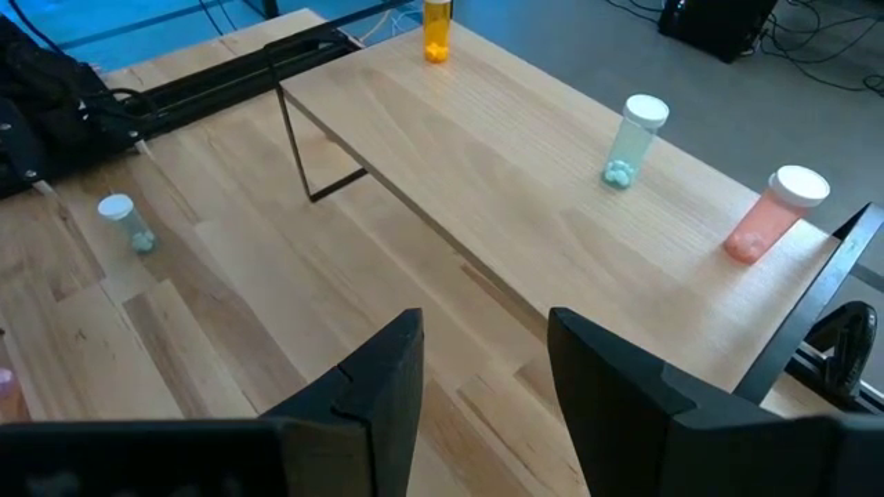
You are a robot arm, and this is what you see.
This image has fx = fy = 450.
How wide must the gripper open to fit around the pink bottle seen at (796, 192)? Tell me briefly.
The pink bottle seen at (796, 192) measures 2.5 cm across.
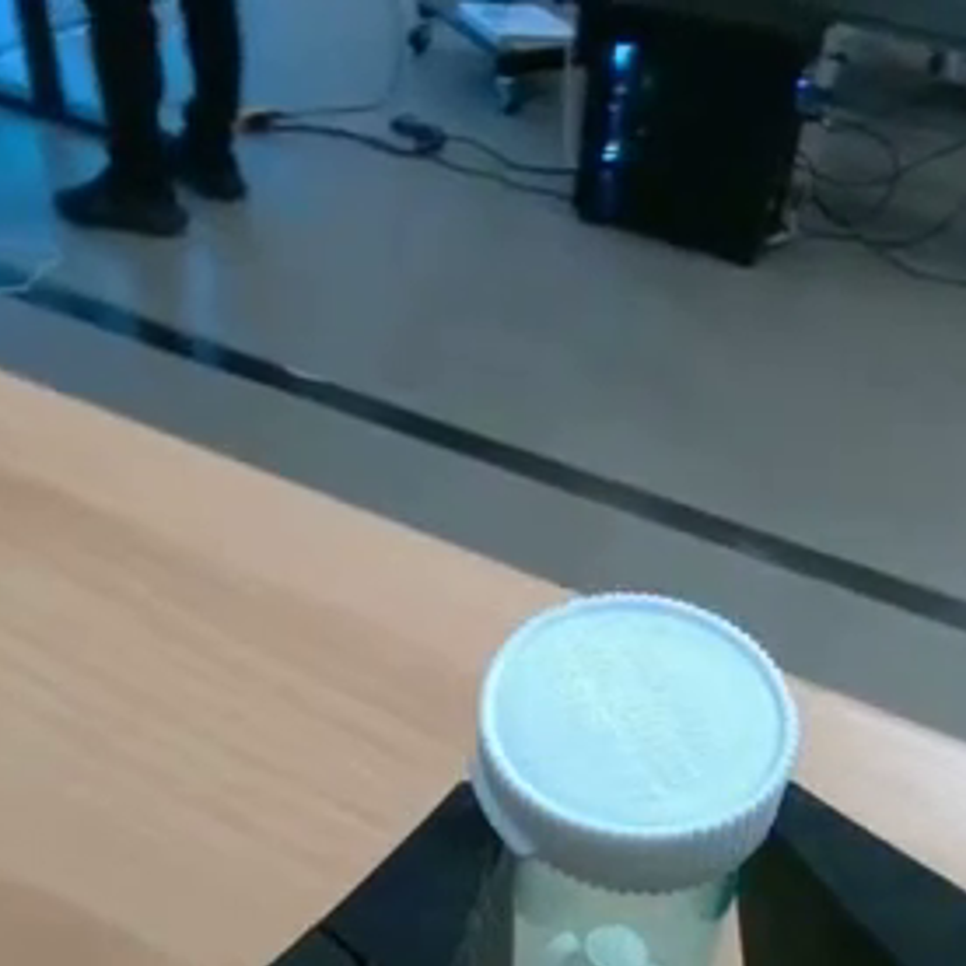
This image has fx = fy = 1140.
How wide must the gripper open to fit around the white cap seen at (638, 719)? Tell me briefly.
The white cap seen at (638, 719) measures 2.5 cm across.
